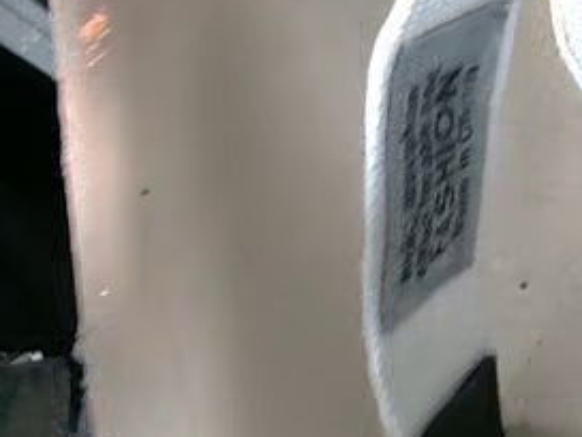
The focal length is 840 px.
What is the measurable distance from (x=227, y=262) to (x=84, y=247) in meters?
0.053

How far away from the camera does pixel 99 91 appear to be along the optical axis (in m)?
0.236

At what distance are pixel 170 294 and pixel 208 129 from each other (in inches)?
1.67

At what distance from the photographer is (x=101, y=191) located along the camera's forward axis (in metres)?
0.214

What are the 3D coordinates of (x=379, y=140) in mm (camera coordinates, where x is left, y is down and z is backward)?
(-9, -8, -89)

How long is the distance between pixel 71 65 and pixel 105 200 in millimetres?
61

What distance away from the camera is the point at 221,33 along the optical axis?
0.215 meters

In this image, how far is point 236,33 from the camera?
8.32 inches

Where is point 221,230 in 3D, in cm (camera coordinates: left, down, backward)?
(1.5, 0.3, -18.2)

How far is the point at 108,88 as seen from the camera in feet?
0.768

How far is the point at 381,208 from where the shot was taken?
0.093 metres

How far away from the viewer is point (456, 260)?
105 mm

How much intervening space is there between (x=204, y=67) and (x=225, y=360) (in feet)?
0.272

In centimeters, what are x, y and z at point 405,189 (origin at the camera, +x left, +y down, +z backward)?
(-1.3, -0.3, -9.4)

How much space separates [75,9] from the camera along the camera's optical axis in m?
0.265

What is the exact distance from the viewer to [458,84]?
91 mm
